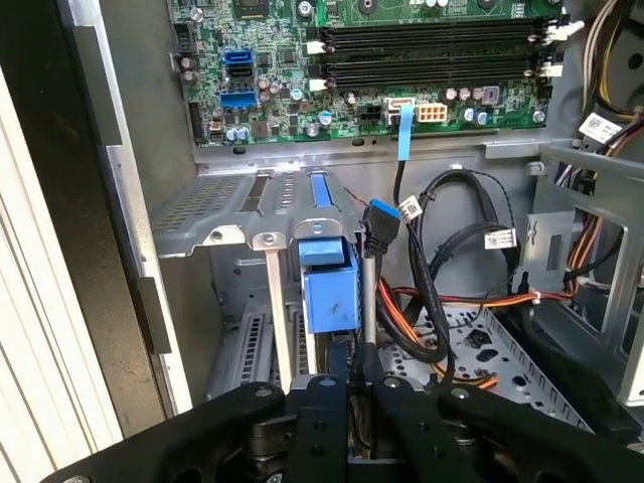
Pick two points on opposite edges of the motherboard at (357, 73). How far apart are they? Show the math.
Real span ~ 23.9 cm
Opposite edges: (180, 73), (555, 73)
Apparent span = 555 - 180 = 375 px
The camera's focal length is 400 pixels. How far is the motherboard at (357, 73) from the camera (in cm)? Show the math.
Depth = focal length * real span / apparent span = 400 * 23.9 / 375 = 25.5 cm
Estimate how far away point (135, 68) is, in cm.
18.7
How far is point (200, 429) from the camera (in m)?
0.092
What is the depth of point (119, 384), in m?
0.149
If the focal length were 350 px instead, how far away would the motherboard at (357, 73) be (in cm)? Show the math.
Depth = focal length * real span / apparent span = 350 * 23.9 / 375 = 22.3 cm
